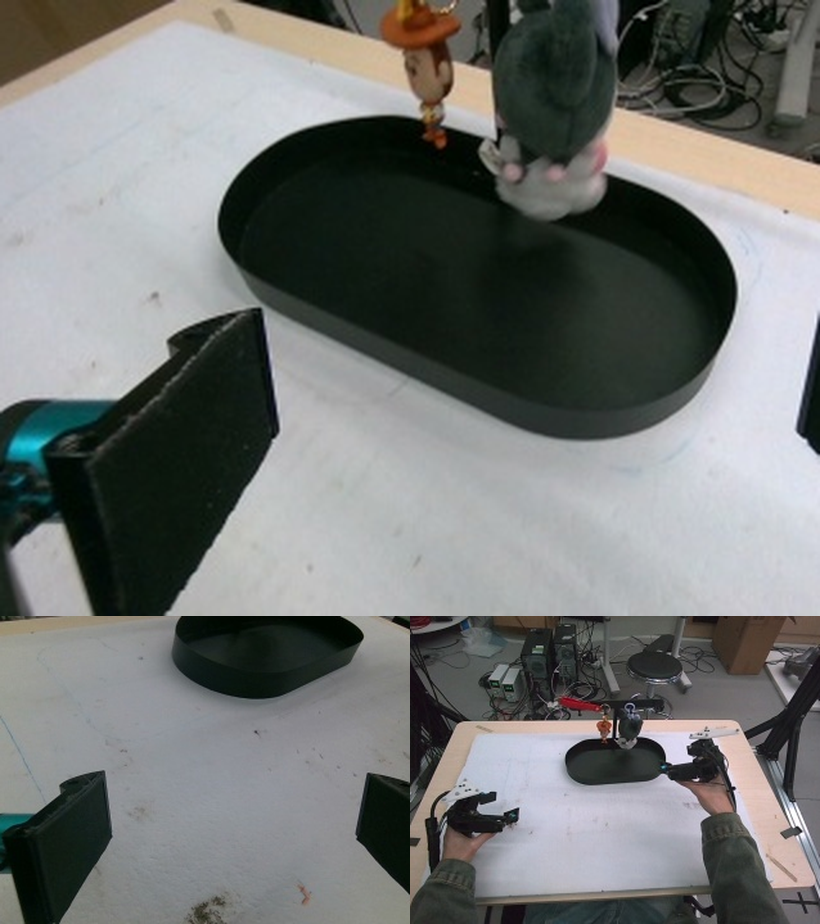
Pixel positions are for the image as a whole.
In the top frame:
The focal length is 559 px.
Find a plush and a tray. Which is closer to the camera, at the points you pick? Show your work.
Plush: pixel (551, 99), depth ≈ 24.5 cm
Tray: pixel (357, 330), depth ≈ 27.2 cm
Depths: 24.5 < 27.2
Closer: plush
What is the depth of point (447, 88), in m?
0.288
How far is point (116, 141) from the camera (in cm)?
43.5
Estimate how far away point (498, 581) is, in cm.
22.1
